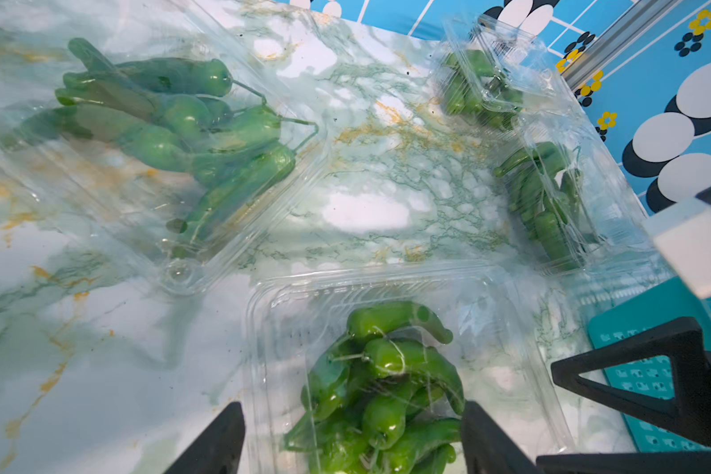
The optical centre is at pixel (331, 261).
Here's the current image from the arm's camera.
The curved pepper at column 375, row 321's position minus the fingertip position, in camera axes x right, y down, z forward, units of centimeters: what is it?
(1.8, -0.7, 9.5)
